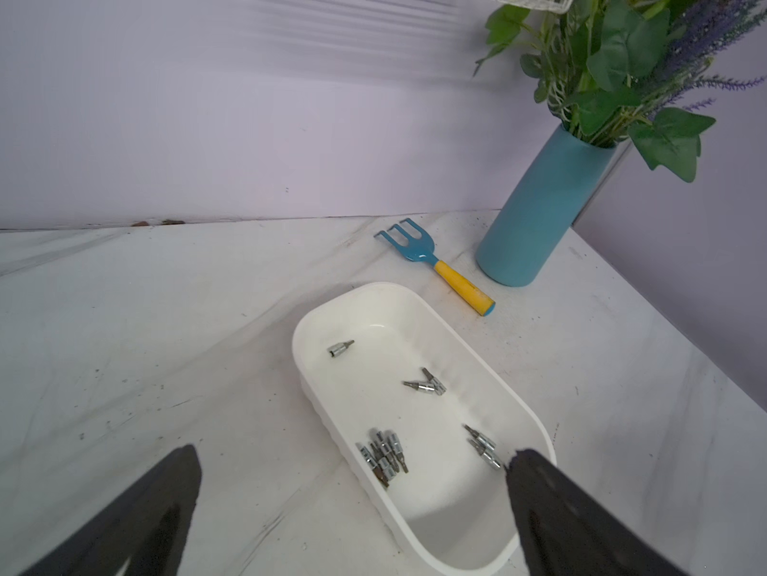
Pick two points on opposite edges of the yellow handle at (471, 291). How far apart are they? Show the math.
True span ~ 10.4 cm
Opposite edges: (438, 260), (491, 311)
Apparent span = sqrt((491 - 438)**2 + (311 - 260)**2) = 74 px
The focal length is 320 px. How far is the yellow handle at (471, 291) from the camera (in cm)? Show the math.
Depth = focal length * true span / apparent span = 320 * 10.4 / 74 = 45.0 cm
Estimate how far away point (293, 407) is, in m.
0.34
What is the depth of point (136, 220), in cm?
46.9
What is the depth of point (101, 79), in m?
0.35
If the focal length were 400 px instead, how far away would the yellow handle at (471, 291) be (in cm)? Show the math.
Depth = focal length * true span / apparent span = 400 * 10.4 / 74 = 56.2 cm
